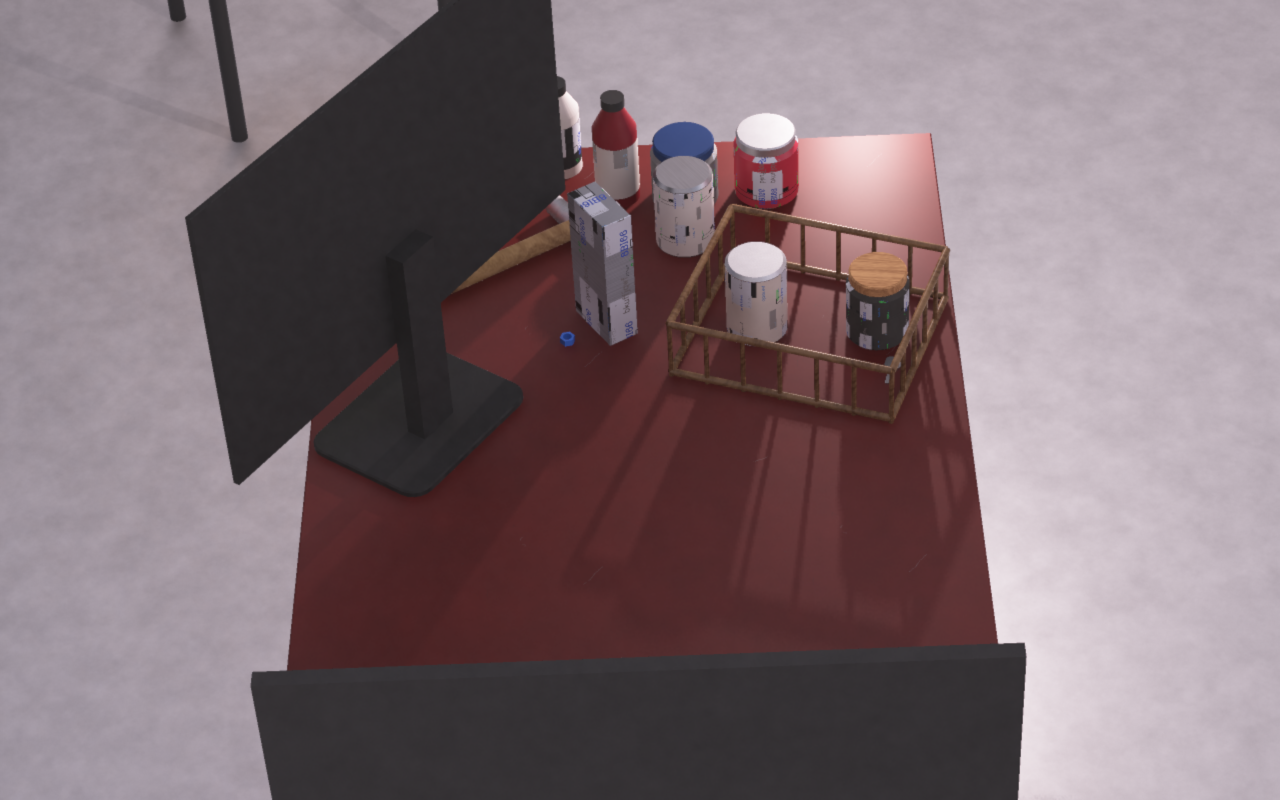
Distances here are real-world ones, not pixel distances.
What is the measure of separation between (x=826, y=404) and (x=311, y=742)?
78.0 cm

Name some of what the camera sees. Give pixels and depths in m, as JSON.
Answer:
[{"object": "can", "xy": [683, 206], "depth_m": 3.819}]

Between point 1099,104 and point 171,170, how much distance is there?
1.541 metres

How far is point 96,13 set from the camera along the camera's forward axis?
546.0 centimetres

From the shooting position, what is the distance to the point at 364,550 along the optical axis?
3.523 m

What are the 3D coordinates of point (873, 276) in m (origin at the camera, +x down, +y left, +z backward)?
(-0.147, -0.278, -3.683)

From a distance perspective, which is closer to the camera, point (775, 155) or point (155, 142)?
point (775, 155)

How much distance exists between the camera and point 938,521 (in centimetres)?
351.7

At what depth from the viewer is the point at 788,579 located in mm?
3460

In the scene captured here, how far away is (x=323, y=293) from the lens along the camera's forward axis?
11.141 feet

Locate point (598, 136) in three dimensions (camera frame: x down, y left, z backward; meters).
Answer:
(-0.331, 0.052, -3.890)

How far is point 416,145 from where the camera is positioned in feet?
11.291

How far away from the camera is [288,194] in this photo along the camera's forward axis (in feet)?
10.729

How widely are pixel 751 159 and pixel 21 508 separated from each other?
131.6cm

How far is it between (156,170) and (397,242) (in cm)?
173.3

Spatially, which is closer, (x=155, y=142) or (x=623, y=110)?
(x=623, y=110)

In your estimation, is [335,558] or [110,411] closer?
[335,558]

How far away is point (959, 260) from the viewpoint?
15.955 ft
